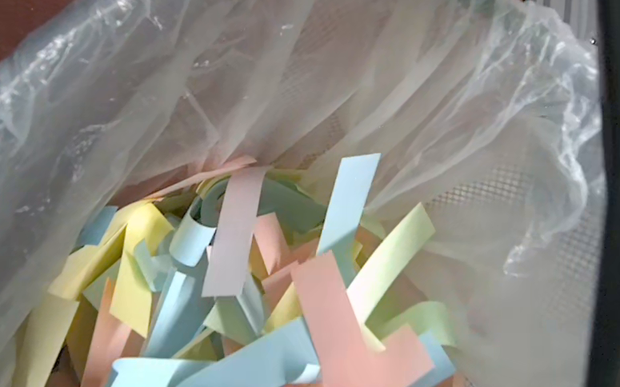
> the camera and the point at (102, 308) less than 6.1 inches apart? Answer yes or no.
No
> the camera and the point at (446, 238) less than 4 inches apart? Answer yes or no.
No
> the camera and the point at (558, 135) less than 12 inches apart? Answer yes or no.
Yes
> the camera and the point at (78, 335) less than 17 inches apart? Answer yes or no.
Yes
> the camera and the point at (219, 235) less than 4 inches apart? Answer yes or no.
No
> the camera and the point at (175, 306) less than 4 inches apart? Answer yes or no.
No
